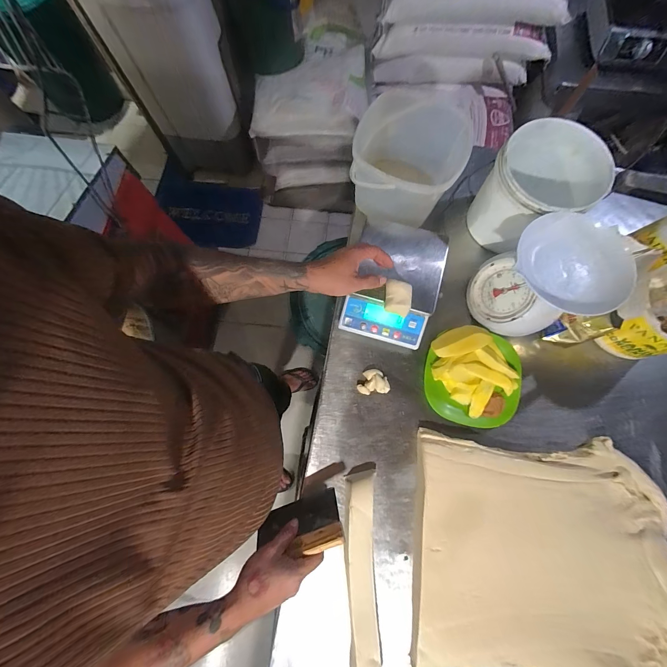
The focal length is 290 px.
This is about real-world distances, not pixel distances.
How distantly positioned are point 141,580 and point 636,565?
0.79 metres

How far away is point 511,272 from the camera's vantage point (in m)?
0.60

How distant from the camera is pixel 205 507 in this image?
0.30 metres

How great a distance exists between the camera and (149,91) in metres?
1.29

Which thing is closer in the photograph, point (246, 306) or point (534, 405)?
point (534, 405)

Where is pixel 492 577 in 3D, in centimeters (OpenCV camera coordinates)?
(28.8, 44.4, 53.3)

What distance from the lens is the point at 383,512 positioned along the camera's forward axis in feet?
1.89

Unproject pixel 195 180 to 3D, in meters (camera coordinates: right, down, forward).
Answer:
(-0.793, -0.884, 1.690)

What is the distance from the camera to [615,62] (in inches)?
47.72

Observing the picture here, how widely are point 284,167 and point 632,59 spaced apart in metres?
1.51

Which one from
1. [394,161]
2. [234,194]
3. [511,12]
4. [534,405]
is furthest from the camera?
[234,194]

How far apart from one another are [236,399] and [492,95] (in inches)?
70.97

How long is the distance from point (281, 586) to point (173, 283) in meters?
1.13

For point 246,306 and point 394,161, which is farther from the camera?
point 246,306

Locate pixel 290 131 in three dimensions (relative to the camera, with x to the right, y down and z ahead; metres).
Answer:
(-0.192, -0.892, 1.297)

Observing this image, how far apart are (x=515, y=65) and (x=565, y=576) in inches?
71.35

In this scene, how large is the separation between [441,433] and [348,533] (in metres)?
0.26

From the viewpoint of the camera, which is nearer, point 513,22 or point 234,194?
point 513,22

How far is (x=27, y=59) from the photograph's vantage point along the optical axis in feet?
2.13

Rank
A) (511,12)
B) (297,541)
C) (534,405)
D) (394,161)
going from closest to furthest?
(297,541)
(534,405)
(394,161)
(511,12)

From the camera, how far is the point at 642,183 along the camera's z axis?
2.412ft

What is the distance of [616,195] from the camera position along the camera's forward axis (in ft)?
2.38

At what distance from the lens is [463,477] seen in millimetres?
559
